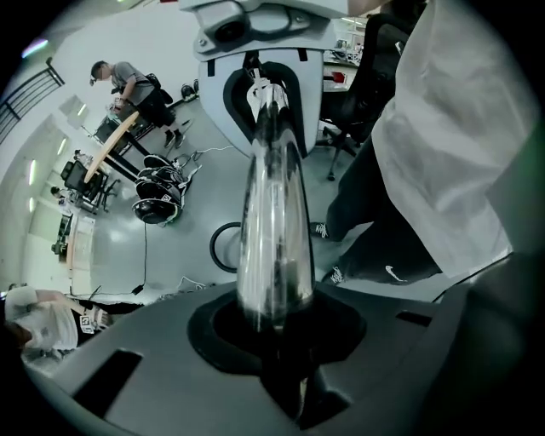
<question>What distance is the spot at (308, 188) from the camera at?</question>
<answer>Approx. 1.032 m.</answer>
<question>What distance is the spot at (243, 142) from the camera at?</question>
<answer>Approx. 0.114 m.</answer>
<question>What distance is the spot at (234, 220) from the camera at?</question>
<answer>Approx. 1.010 m.</answer>
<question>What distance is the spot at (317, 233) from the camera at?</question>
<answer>Approx. 0.890 m.</answer>
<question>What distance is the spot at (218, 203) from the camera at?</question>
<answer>Approx. 1.082 m.</answer>
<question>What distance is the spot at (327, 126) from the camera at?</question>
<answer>Approx. 1.288 m.</answer>
